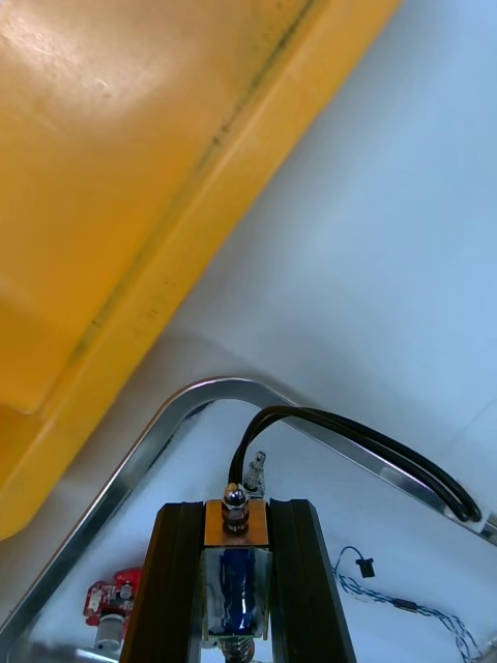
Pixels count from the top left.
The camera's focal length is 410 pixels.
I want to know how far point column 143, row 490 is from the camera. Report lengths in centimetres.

23.8 centimetres

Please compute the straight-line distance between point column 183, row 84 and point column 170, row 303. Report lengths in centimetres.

10.2 centimetres

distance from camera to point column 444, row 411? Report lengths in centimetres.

25.0 centimetres

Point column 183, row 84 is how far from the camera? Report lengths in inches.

6.9 inches

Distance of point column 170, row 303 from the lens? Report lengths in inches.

5.5 inches

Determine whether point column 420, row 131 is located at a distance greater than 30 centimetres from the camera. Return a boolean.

false

